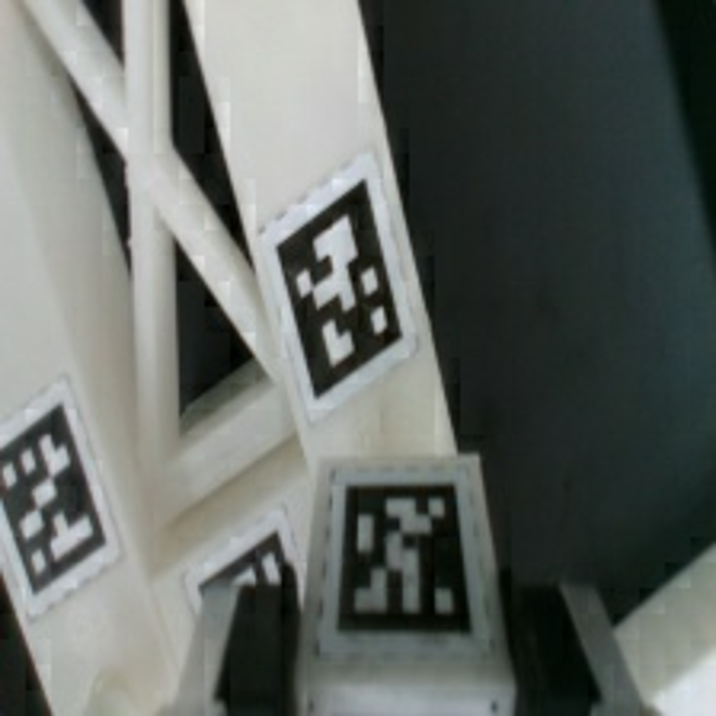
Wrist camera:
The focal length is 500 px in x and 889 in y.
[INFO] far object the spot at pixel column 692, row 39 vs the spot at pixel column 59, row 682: The spot at pixel column 692, row 39.
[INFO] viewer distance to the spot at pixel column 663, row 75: 7.4 inches.
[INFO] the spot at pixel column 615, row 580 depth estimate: 8.7 inches.
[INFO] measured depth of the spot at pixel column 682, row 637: 7.9 inches.
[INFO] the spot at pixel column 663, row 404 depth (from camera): 8.2 inches.
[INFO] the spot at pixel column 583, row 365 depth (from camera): 8.1 inches.
